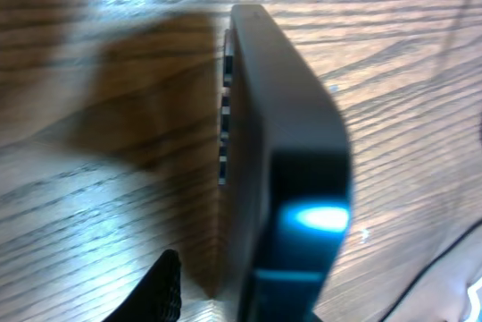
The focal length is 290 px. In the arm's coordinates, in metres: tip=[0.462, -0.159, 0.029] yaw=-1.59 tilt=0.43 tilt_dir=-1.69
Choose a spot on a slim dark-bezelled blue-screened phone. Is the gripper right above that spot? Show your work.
Slim dark-bezelled blue-screened phone: at (292, 153)
Where the gripper would land: (168, 207)
Error right in the image: about -0.005 m (measured in the arm's xy plane; from this camera angle, the point appears right of the landing spot)
Error up in the image: about 0.059 m
Image right, in the arm's axes = (cos(yaw), sin(yaw)) = (cos(-1.59), sin(-1.59)) = (-0.019, -1.000)
Image up, in the arm's axes = (-sin(yaw), cos(yaw)) = (1.000, -0.019)
Move = error right * image right + error up * image up = -0.005 * (-0.019, -1.000) + 0.059 * (1.000, -0.019) = (0.059, 0.004) m
New position = tip + move = (0.462, -0.159) + (0.059, 0.004) = (0.521, -0.155) m
Distance to move = sqrt(0.059^2 + 0.004^2) = 0.059 m
Lined up (within 0.02 m)? 0.059 >= 0.02, so no
